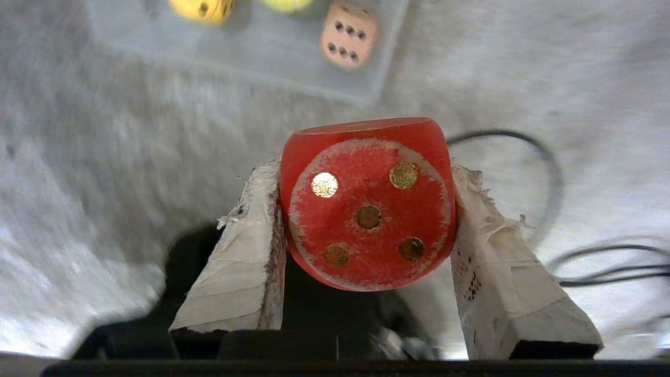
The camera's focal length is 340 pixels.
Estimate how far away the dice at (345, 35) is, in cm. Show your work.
Real size ≈ 5.0 cm
Edges: (323, 28), (374, 45)
Size in the image = √((374 - 323)² + (45 - 28)²) = 54 px
Depth = focal length · real size / size in the image = 340 · 5.0 / 54 = 31.5 cm
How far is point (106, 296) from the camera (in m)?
0.670
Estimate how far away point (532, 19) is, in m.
0.341
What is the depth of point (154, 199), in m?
0.512
